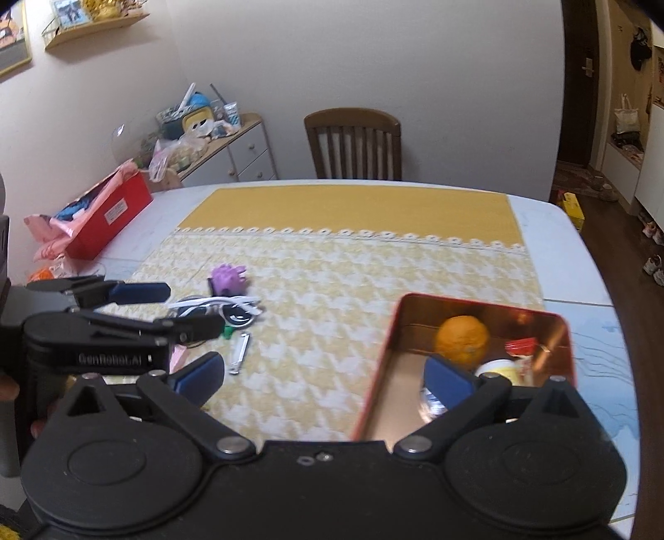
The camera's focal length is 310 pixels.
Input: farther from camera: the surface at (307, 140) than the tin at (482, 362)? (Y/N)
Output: Y.
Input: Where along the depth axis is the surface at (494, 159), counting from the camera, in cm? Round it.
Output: 107 cm from the camera.
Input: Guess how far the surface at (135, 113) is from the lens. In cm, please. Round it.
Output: It's roughly 88 cm from the lens.
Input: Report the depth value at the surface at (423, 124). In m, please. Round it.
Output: It's roughly 1.07 m from the lens.
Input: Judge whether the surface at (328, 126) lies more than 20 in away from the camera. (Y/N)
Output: Y.
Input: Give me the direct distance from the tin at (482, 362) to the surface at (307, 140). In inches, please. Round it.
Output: 49 in
